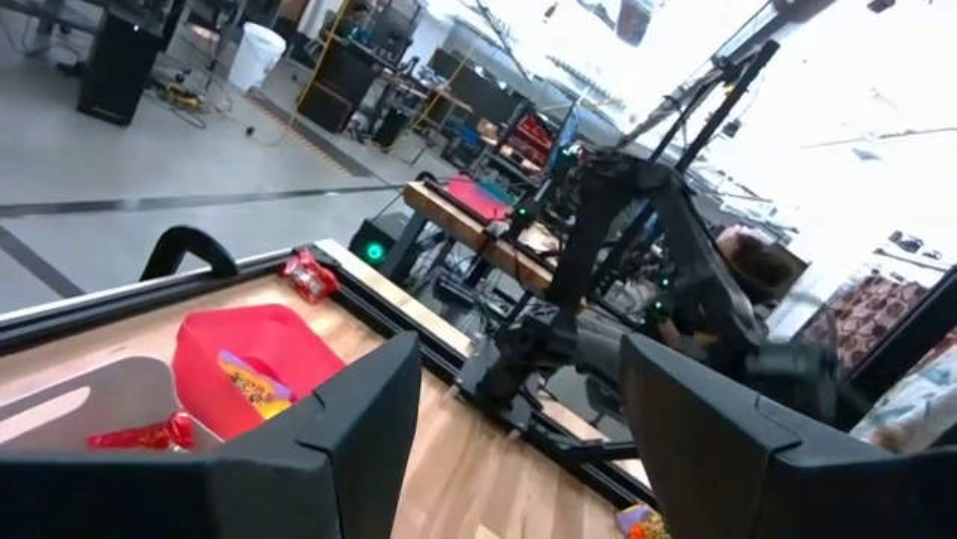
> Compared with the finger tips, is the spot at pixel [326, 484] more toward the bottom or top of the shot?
bottom
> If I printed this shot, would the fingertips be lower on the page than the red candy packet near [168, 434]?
no
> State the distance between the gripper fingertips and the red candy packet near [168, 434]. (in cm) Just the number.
34
